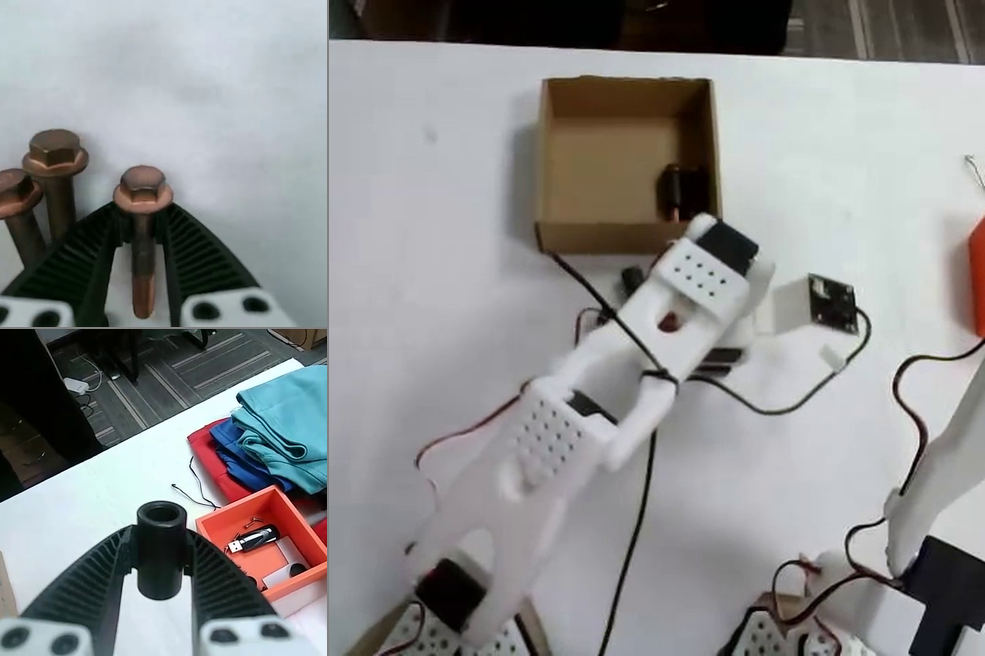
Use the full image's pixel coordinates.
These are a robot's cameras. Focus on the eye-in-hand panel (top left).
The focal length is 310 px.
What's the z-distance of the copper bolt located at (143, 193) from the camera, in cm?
10.6
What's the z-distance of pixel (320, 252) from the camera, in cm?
13.6
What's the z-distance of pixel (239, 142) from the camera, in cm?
11.1
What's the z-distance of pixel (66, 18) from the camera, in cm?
9.1
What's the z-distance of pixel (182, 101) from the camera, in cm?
10.3
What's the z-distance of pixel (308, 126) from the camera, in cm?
11.1
